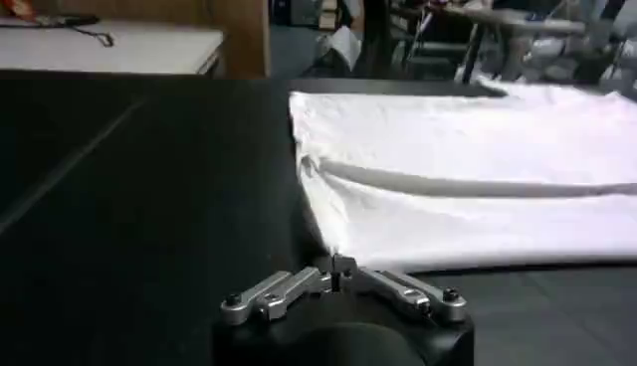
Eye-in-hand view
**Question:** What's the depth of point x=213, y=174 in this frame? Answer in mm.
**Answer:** Approximately 327 millimetres.

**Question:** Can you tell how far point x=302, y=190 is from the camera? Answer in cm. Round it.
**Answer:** Approximately 30 centimetres.

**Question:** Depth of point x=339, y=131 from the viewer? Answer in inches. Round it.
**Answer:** Approximately 16 inches.

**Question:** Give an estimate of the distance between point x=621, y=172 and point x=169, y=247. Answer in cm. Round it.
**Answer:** Approximately 44 centimetres.

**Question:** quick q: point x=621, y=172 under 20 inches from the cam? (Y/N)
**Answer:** Y.

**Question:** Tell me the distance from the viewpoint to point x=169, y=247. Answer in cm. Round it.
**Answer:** Approximately 24 centimetres.

